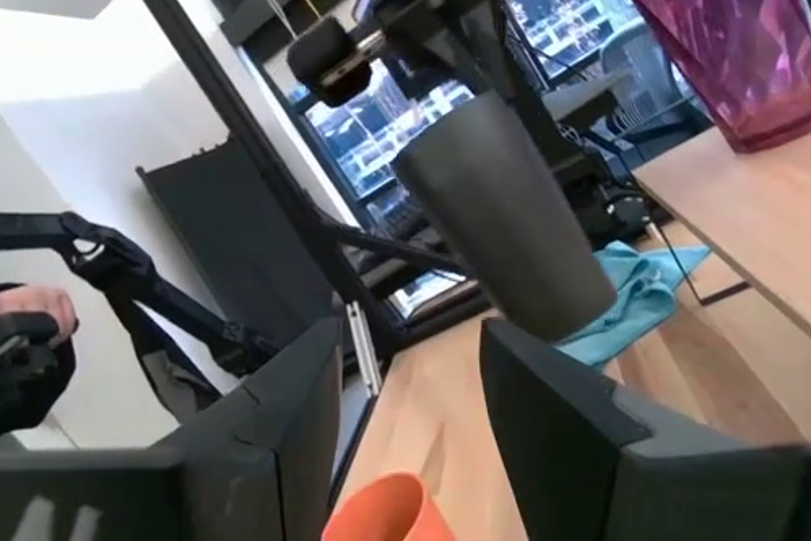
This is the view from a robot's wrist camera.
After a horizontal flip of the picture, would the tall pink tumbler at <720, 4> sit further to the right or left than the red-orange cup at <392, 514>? Left.
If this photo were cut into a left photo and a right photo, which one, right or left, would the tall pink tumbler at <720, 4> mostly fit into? Right.
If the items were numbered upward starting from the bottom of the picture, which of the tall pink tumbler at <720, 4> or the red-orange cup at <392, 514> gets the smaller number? The red-orange cup.
